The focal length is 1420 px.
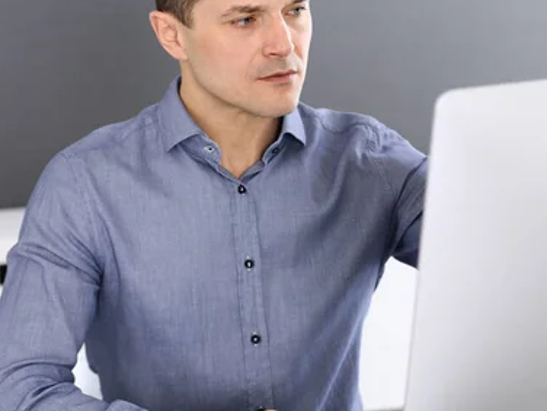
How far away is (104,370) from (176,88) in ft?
1.51

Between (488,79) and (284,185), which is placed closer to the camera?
(284,185)

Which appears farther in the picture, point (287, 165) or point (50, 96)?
point (50, 96)

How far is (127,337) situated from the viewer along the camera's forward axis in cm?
219

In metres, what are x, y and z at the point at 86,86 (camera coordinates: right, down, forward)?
(-0.45, -0.28, 3.42)

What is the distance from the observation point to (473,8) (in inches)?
147

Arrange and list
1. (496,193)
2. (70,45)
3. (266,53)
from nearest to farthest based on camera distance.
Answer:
(496,193)
(266,53)
(70,45)

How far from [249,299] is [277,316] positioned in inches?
2.1

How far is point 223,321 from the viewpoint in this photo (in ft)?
7.11

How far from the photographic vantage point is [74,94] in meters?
3.42

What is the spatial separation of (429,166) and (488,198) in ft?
0.23

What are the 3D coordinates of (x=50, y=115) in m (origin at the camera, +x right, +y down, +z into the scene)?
(-0.53, -0.21, 3.41)

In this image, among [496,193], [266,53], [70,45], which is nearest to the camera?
[496,193]

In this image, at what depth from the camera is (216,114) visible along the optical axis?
2199 millimetres

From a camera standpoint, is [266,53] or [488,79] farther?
[488,79]

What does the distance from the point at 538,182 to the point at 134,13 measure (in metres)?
2.16

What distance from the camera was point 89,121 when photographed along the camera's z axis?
3.44 m

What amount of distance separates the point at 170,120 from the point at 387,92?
1579 mm

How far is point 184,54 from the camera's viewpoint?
7.27 ft

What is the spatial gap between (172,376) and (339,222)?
1.17 ft

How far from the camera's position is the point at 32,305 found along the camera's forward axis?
6.53 ft

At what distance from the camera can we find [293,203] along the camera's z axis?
222 cm

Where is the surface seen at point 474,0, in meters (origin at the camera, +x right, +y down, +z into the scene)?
(0.53, -0.54, 3.74)
